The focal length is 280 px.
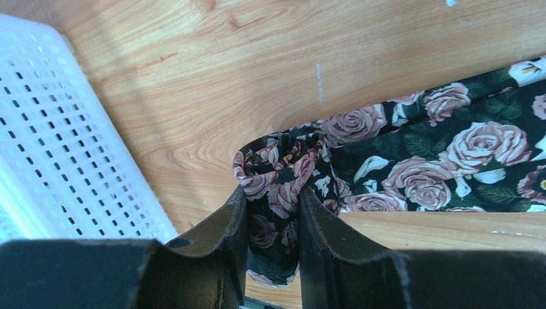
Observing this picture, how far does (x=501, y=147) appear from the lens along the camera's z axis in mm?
123

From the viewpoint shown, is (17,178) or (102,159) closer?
(17,178)

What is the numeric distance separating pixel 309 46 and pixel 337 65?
0.77 inches

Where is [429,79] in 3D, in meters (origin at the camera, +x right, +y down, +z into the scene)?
(0.074, -0.038, 0.135)

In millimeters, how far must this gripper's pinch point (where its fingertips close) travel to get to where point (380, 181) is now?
61

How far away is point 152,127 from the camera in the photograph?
0.257 m

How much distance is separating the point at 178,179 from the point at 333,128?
0.174 meters

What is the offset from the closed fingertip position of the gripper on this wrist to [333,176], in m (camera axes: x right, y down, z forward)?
(0.034, -0.006, 0.013)

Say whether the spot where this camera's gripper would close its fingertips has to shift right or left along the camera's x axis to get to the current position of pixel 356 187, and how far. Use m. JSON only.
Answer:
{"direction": "right", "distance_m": 0.049}

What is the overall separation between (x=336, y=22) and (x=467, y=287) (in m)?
0.142

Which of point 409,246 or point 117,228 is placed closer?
point 409,246

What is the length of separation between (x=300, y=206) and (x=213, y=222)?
0.040 meters

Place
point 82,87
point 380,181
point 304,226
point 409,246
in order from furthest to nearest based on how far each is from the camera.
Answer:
point 82,87, point 409,246, point 380,181, point 304,226

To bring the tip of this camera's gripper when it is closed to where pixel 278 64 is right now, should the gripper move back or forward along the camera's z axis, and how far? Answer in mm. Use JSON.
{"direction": "forward", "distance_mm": 21}

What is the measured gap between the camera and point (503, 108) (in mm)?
118

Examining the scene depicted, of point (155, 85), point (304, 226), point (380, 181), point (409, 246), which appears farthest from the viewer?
point (155, 85)

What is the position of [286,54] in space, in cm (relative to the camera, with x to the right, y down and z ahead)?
(0.5, -6.1, 16.5)

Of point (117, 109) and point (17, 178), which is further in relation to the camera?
point (117, 109)

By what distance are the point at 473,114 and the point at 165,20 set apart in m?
0.200

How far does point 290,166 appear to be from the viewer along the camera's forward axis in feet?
0.396

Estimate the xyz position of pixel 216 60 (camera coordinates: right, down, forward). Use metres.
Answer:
(-0.043, -0.067, 0.191)

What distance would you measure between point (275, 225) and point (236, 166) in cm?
3.5

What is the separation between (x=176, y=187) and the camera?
0.279 metres

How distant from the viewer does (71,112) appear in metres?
0.238

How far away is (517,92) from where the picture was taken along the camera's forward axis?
0.115m

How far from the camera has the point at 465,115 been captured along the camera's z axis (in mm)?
126

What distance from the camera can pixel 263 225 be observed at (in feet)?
0.402
